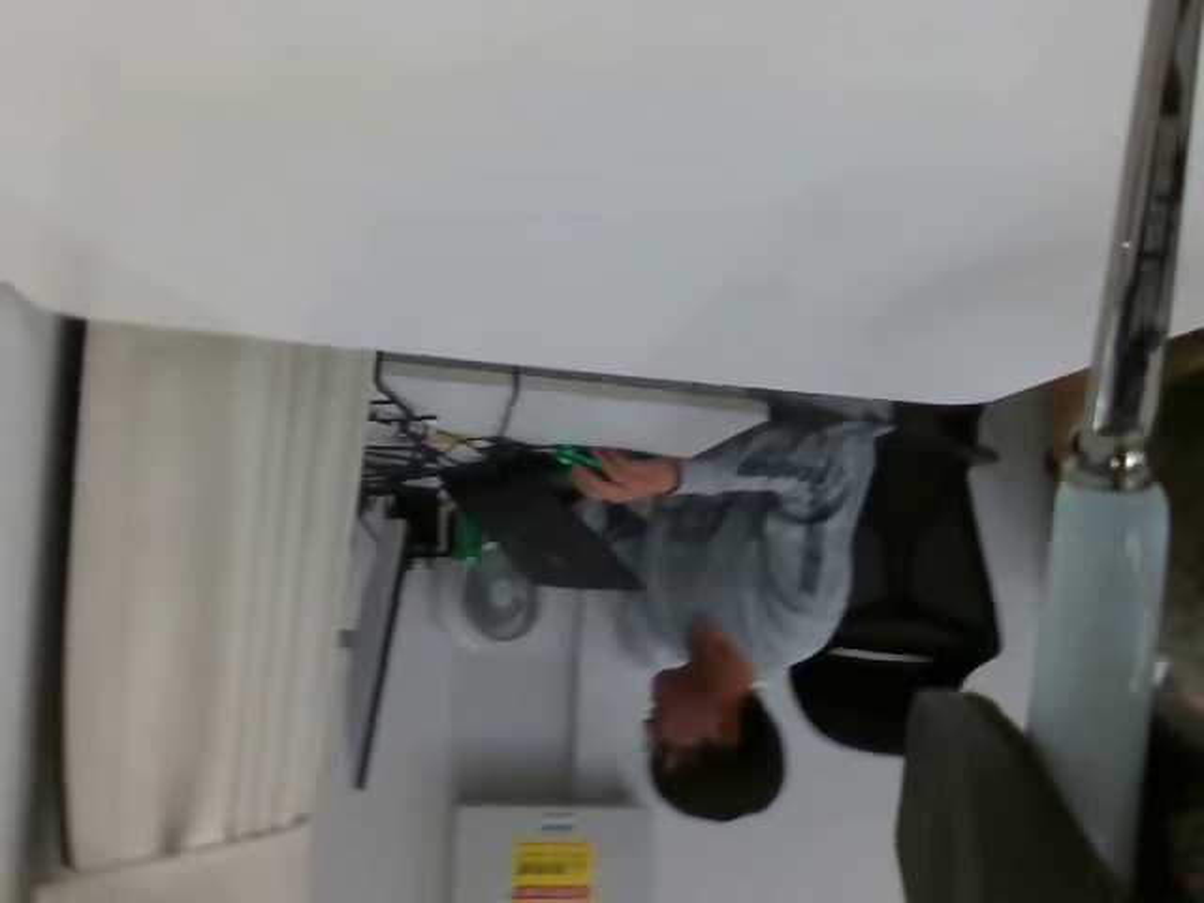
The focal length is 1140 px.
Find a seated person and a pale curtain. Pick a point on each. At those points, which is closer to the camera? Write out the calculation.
Seated person: pixel (753, 586), depth ≈ 186.2 cm
Pale curtain: pixel (190, 586), depth ≈ 73.7 cm
Compare the depths: 73.7 < 186.2
Closer to the camera: pale curtain
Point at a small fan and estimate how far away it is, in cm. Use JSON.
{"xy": [493, 606], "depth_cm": 291.8}
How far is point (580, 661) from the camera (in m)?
3.010
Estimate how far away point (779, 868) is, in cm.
297.5
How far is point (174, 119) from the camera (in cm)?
40.9
